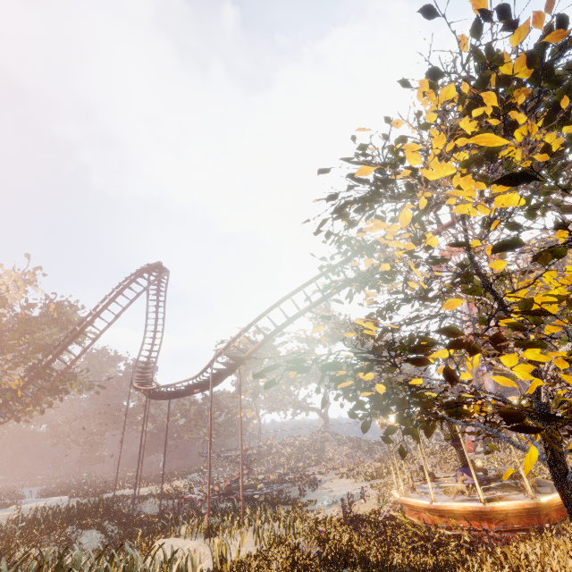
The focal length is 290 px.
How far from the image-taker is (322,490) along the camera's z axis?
2697 cm

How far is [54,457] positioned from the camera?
3091 inches

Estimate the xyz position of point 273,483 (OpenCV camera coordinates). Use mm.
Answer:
(-1228, 18669, 27094)

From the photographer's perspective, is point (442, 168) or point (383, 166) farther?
point (383, 166)

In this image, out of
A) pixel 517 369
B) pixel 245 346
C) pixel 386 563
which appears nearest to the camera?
pixel 517 369

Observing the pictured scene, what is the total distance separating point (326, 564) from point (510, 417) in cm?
1187

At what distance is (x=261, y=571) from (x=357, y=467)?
3685 centimetres

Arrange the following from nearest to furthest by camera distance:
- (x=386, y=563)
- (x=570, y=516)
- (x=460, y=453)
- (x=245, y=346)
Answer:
(x=570, y=516) → (x=386, y=563) → (x=460, y=453) → (x=245, y=346)

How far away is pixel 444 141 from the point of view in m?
2.92

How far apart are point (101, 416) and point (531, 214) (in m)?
88.2

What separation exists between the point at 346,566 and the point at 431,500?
5.48 m

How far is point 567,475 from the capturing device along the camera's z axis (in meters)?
2.91

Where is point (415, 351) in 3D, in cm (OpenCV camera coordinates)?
(111, 56, 246)

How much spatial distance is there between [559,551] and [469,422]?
23.4 feet

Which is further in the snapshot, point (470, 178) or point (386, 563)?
point (386, 563)

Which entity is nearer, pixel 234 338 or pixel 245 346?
pixel 234 338

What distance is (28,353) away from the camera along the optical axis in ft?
89.2

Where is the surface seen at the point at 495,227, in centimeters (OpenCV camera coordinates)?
(252, -71, 345)

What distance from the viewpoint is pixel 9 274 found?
29312 millimetres

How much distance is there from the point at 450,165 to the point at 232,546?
16.5m

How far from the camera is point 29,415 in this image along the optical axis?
29750 mm

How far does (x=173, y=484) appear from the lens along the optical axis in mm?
36375

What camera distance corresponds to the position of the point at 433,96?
3576 millimetres
